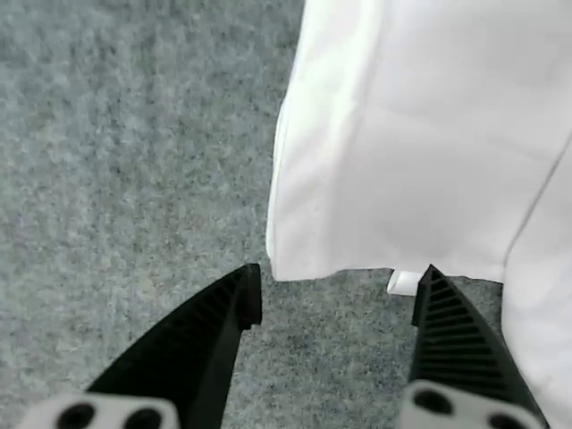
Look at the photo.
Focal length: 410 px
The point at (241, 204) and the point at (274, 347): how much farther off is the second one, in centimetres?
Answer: about 2.4cm
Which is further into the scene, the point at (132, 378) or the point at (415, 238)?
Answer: the point at (415, 238)
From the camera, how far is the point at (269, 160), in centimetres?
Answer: about 13.6cm
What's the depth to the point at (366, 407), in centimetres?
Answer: about 17.8cm
